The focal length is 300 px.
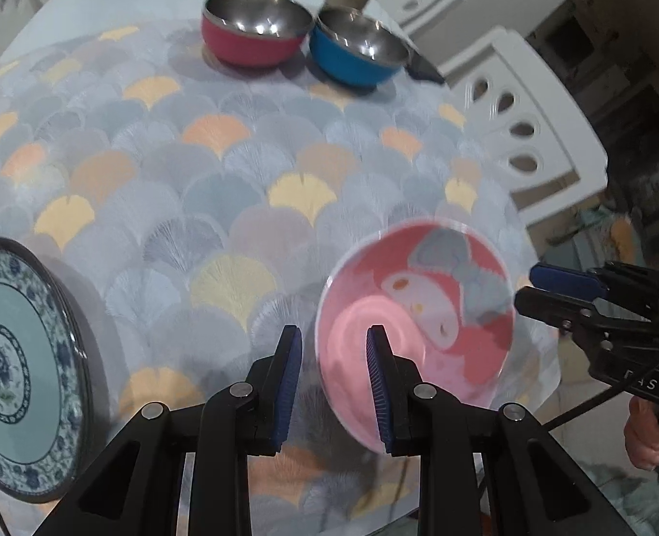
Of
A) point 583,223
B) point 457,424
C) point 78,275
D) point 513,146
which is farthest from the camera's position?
point 583,223

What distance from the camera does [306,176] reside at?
23.7cm

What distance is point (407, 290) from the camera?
0.208 metres

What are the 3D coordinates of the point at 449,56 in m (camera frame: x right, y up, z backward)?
(0.255, 0.446, -0.474)

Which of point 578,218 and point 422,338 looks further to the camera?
point 578,218

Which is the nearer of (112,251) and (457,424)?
(457,424)

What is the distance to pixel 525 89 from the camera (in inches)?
14.20

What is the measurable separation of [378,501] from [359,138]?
328mm

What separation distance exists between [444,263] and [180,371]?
186 millimetres

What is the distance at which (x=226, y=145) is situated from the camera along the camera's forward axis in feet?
0.716

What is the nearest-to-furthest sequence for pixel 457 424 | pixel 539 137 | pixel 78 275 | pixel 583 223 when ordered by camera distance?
pixel 457 424 < pixel 78 275 < pixel 539 137 < pixel 583 223

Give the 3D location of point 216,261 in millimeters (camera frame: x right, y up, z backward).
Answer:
(-75, 4, -189)

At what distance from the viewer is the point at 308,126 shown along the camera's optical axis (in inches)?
10.07

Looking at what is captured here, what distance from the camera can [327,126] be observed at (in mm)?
265

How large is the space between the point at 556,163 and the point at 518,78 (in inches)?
6.82

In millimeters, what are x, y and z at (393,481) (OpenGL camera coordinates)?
(50, -169, -187)

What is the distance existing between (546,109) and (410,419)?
52.5 cm

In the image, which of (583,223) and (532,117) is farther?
(583,223)

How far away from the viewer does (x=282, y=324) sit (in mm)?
194

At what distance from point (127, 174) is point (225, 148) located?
0.083 metres

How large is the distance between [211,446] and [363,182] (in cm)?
24.0

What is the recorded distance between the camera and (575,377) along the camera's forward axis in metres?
1.260

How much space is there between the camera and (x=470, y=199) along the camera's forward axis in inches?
12.31
